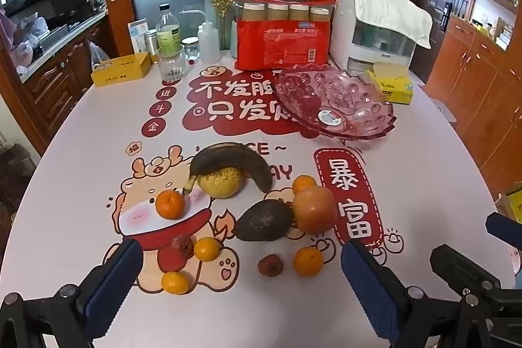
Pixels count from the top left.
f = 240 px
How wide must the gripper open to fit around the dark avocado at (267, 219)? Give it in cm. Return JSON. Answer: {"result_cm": 7.4}
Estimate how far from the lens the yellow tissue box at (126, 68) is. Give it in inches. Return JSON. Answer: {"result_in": 23.0}
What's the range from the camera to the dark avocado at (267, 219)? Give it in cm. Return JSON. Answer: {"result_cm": 29.5}
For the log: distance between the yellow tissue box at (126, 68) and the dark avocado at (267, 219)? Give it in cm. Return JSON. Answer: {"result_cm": 59.1}
